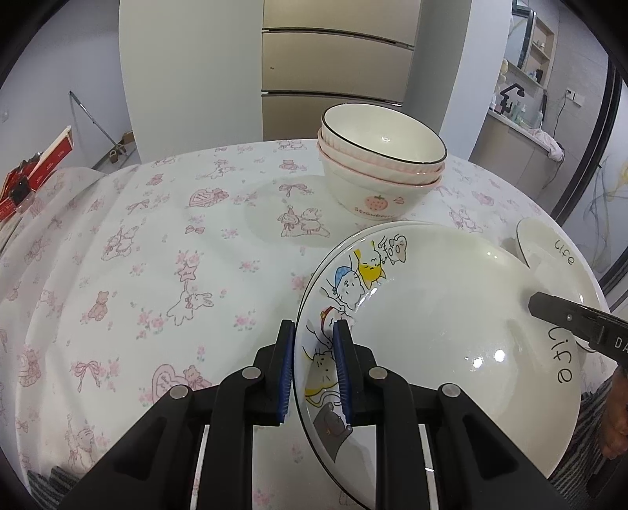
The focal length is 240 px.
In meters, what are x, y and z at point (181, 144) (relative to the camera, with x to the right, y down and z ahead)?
(-0.822, -0.746, 1.198)

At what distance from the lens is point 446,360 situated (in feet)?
0.451

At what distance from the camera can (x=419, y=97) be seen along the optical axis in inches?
37.33

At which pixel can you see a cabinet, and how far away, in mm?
[338,59], 576 mm

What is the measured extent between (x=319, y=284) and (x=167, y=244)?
0.152m

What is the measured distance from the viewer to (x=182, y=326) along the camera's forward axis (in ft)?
0.473

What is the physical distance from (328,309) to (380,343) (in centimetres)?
4.4

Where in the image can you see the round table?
(157, 255)

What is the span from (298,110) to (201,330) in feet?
2.706

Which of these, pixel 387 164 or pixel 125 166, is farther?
pixel 125 166

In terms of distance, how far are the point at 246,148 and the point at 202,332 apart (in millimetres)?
280

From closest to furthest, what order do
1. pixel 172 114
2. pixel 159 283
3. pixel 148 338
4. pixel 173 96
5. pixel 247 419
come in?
pixel 247 419 → pixel 148 338 → pixel 159 283 → pixel 173 96 → pixel 172 114

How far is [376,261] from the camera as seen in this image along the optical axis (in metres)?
0.158

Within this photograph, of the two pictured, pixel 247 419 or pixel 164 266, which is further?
pixel 164 266

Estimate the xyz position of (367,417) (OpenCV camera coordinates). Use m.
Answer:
(0.017, 0.048, 0.063)

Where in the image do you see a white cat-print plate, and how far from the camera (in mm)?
[451, 314], 156 mm

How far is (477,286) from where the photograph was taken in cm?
16.4

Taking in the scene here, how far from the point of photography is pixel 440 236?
16.8 cm

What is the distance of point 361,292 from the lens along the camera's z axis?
15.1 cm

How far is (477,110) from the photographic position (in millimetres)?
739
